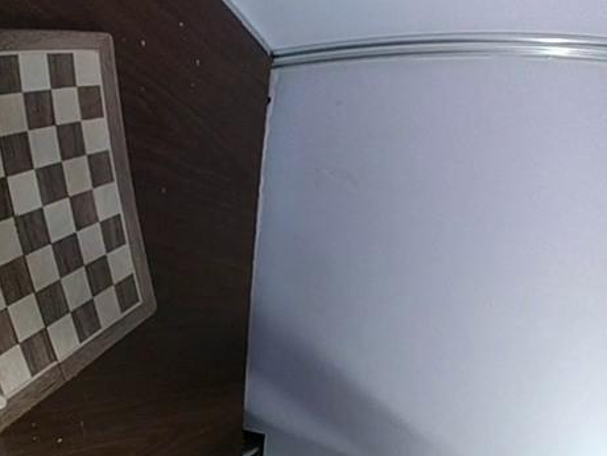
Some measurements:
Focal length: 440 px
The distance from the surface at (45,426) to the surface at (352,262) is fifty-three centimetres.
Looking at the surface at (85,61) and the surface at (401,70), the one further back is the surface at (401,70).
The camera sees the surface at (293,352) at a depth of seventy-four centimetres.
